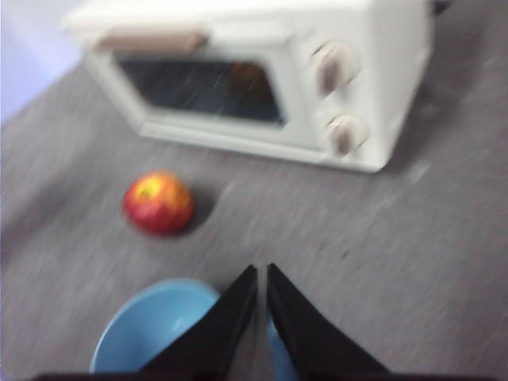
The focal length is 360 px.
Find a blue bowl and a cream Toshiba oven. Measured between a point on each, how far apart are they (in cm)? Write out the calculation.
Blue bowl: at (168, 307), depth ≈ 33.1 cm
Cream Toshiba oven: at (307, 81), depth ≈ 31.6 cm
Offset across the image ≈ 24.0 cm
Depth offset = 33.1 − 31.6 = 1.5 cm
Total distance = √(offset across the image² + depth offset²) = √(24.0² + 1.5²) = 24.0 cm
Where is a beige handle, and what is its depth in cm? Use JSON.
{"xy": [140, 41], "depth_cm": 34.7}
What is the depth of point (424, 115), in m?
0.432
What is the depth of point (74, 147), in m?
0.611
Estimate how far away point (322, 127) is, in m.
0.352
